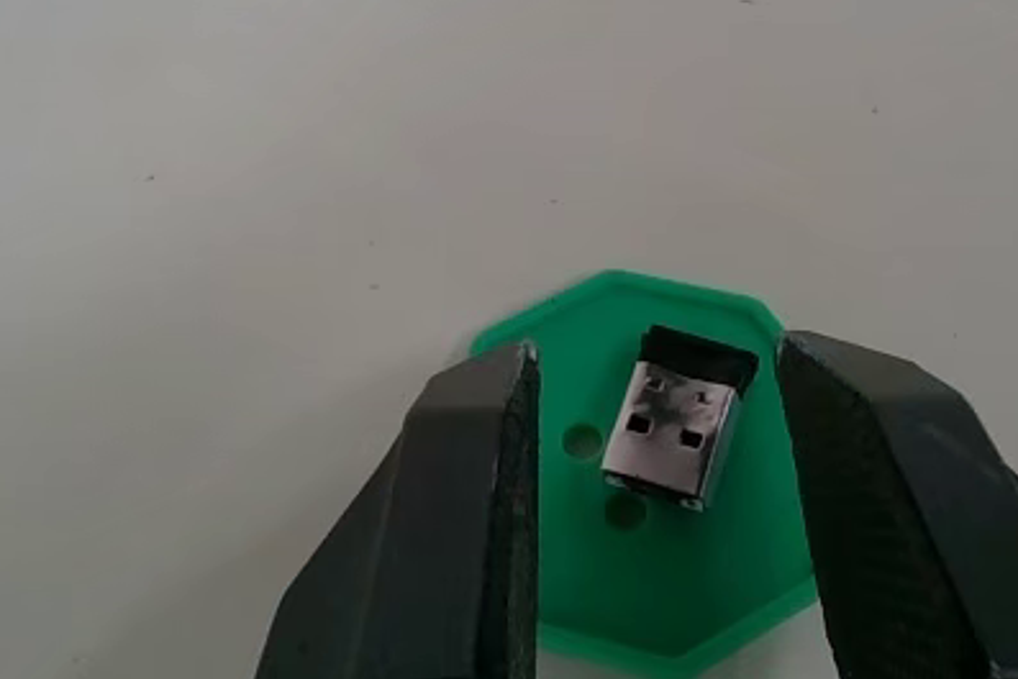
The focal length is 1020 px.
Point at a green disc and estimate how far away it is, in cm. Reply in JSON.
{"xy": [657, 588], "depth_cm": 11.1}
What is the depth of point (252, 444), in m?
0.133
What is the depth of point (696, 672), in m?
0.107
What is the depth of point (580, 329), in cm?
13.0
